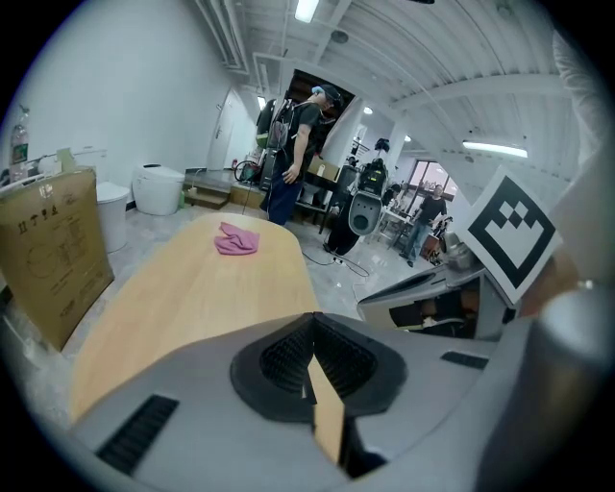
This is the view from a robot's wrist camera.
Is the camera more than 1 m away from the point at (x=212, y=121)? yes
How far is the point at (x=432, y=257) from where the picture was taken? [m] 3.57
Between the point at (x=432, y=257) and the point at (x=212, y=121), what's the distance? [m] 6.47
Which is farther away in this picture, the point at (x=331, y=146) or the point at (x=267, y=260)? point at (x=331, y=146)
